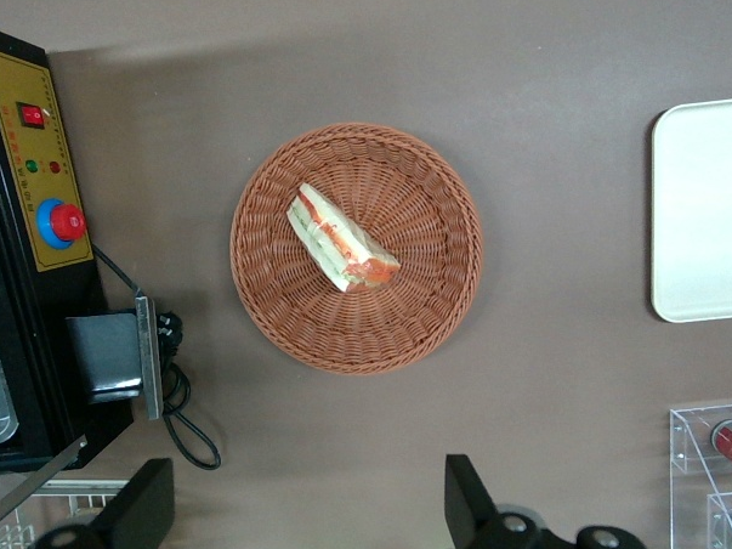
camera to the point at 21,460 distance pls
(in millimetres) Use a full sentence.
The point at 21,460 is at a depth of 523 millimetres.
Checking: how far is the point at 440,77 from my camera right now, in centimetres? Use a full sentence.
The camera sees the point at 440,77 at a depth of 55.2 centimetres.
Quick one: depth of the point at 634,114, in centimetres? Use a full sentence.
The camera sees the point at 634,114 at a depth of 54.6 centimetres.
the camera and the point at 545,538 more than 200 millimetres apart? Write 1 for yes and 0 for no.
0
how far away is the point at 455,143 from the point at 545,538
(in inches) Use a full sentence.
A string stretched from the point at 545,538 to the point at 455,143 would measure 20.4 inches.
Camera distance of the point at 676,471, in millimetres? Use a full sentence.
Measured from the camera, the point at 676,471 is 627 millimetres away.
